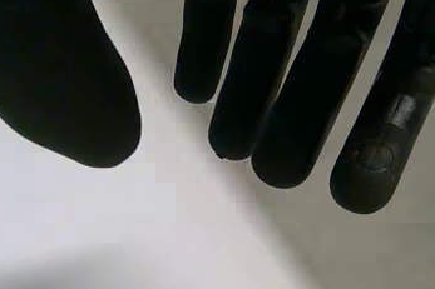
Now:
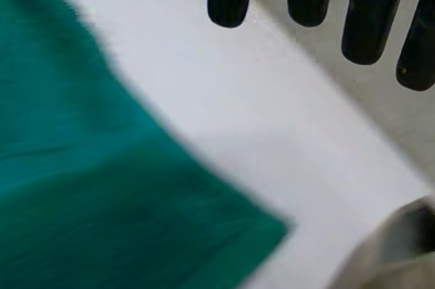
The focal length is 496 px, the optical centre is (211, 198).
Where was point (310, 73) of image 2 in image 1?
[255, 253]
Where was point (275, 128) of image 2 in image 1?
out of view
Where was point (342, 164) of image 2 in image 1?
out of view
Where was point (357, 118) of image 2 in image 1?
out of view
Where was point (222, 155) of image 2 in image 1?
out of view
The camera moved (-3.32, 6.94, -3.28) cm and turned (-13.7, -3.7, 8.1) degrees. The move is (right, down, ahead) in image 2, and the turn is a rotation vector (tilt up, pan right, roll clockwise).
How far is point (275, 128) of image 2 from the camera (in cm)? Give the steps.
Same point in image 1: out of view, so can't triangulate
Estimated depth ≈ 41.1 cm
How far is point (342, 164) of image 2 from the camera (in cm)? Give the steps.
Same point in image 1: out of view, so can't triangulate
Estimated depth ≈ 46.2 cm
